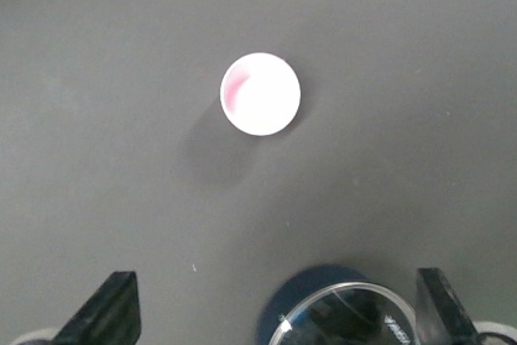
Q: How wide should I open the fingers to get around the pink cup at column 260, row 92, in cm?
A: 8.6cm wide.
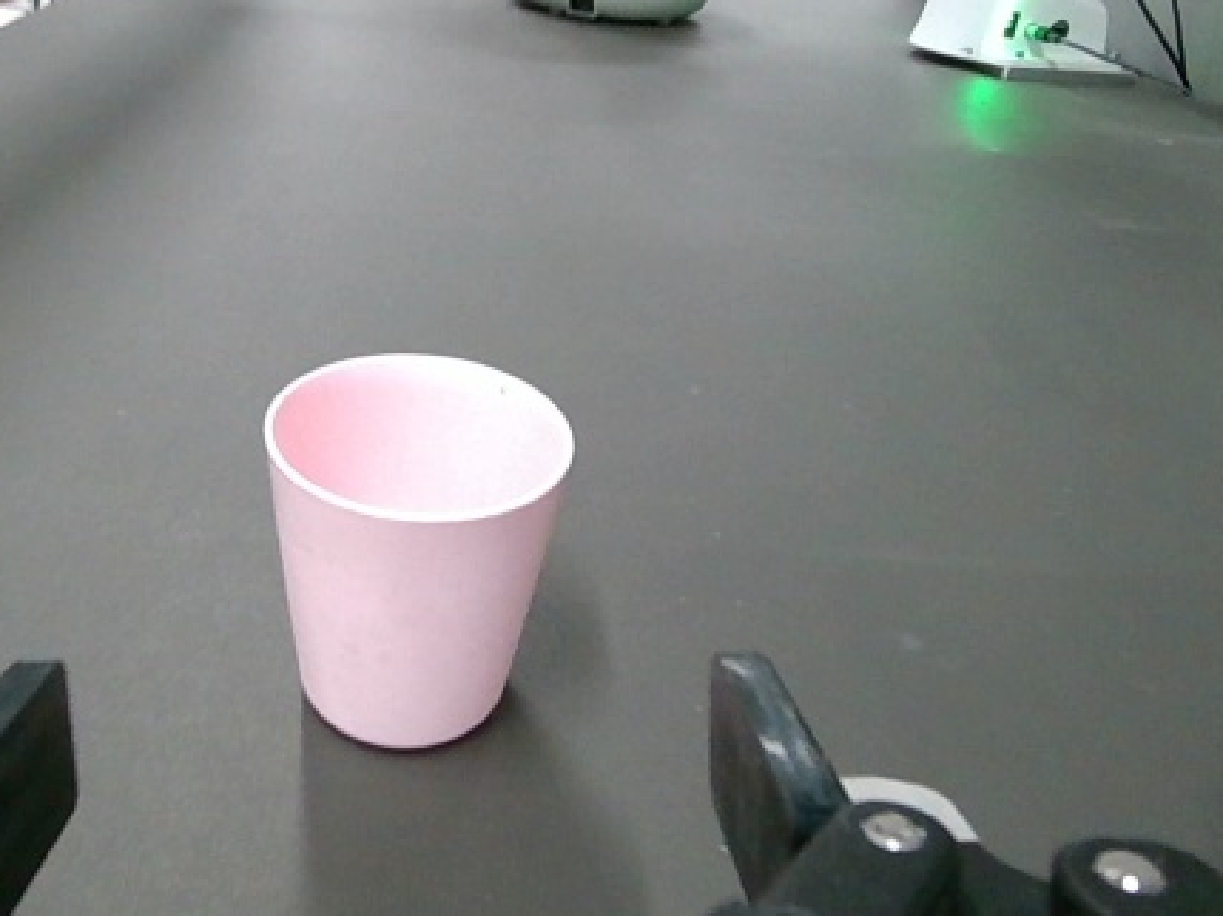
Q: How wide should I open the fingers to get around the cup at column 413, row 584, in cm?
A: 6.4cm wide.
